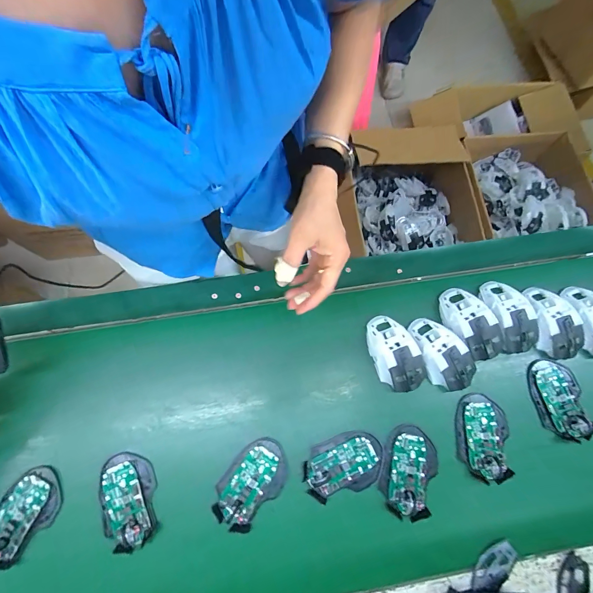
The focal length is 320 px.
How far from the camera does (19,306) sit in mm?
497

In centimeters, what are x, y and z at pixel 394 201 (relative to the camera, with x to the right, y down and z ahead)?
(32.4, -31.4, 107.5)

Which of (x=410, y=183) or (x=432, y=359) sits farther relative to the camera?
(x=410, y=183)

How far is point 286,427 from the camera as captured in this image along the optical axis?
48.3cm

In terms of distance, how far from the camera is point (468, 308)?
495 mm

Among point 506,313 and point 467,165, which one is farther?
point 467,165

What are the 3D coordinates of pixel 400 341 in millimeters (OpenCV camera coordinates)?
(153, 67, 479)

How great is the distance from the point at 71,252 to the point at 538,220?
63.77 inches

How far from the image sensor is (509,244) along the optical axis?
22.08 inches

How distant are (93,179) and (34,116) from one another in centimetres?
4.1

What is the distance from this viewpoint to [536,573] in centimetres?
42.7

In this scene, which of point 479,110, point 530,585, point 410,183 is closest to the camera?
point 530,585

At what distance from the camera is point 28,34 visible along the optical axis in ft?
0.442

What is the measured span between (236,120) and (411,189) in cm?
102.7

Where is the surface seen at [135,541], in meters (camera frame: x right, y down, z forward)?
(-0.207, 0.315, 0.418)

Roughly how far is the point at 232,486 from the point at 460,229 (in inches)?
38.87

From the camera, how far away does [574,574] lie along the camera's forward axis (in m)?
0.422

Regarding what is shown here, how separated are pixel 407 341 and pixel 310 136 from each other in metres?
0.307

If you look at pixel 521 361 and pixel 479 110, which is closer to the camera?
pixel 521 361

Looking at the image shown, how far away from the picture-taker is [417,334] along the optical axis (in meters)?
0.491

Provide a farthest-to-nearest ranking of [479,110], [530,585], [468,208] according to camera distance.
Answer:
[479,110]
[468,208]
[530,585]

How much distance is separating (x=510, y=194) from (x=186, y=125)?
114.2cm

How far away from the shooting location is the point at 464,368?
1.581 ft
